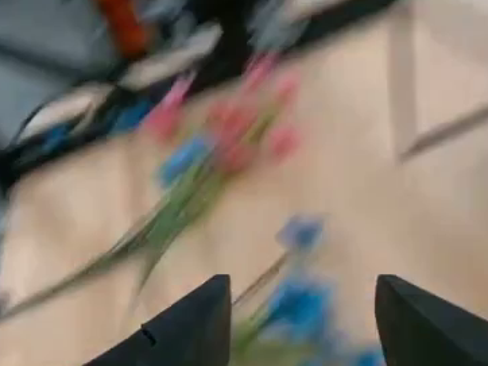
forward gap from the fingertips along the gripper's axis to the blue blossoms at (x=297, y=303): 7.0 in
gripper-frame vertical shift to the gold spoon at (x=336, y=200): No gold spoon in view
